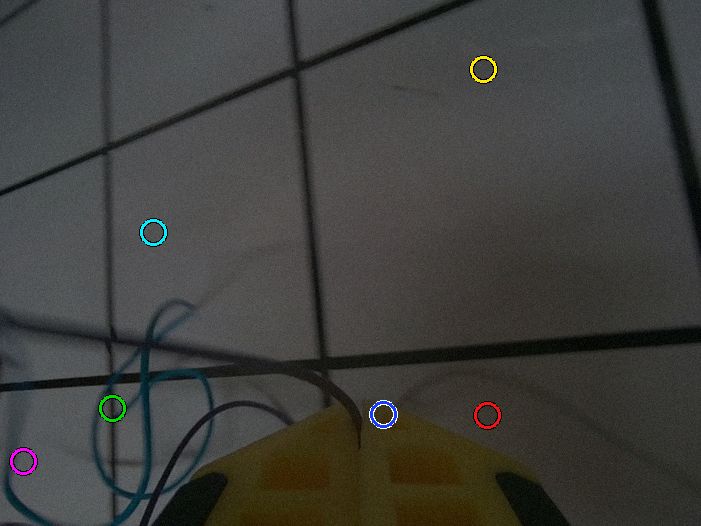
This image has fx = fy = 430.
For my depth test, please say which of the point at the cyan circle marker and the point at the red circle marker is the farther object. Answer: point at the cyan circle marker
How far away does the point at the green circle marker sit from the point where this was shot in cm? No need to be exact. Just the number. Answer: 17
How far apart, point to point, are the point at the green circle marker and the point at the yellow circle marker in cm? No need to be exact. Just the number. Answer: 18
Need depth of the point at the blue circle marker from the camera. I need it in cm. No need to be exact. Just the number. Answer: 8
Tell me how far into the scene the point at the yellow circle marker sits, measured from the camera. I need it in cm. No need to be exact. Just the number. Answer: 12
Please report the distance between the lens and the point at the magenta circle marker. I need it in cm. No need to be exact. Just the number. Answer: 20
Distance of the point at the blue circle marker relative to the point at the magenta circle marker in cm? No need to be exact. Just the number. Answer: 20
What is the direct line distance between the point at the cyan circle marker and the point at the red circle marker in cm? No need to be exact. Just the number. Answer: 14
